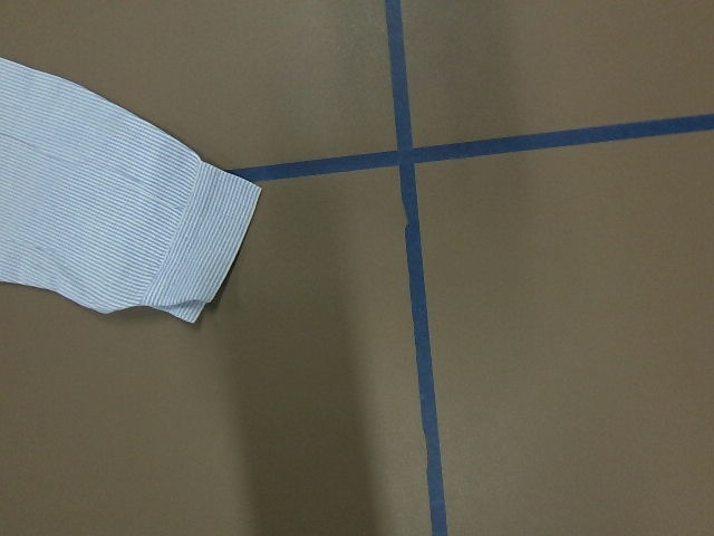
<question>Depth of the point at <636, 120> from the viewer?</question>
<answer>32.2 cm</answer>
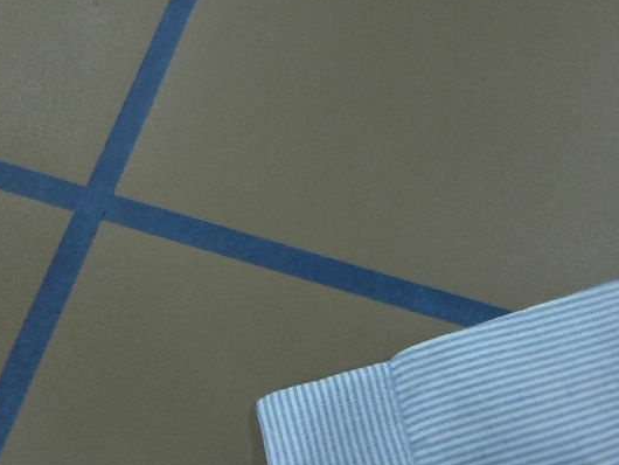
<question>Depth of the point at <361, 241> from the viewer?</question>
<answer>19.1 cm</answer>
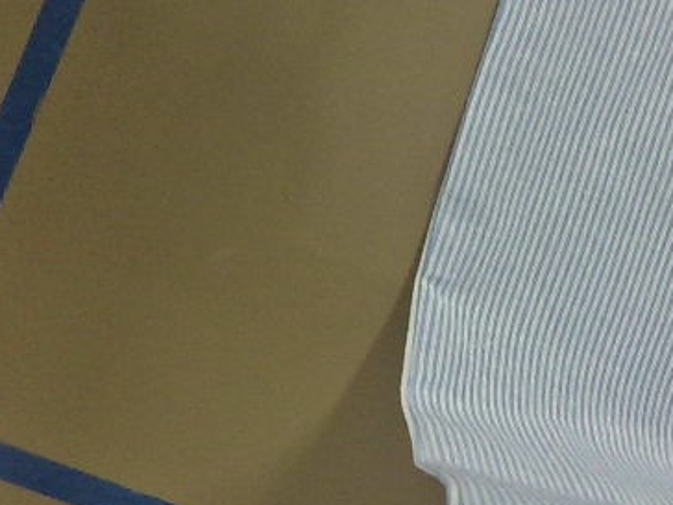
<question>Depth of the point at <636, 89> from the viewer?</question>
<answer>23.7 cm</answer>
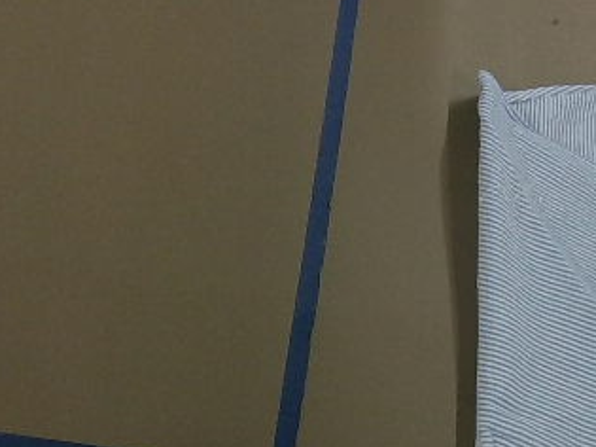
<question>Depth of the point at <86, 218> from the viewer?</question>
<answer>41.5 cm</answer>
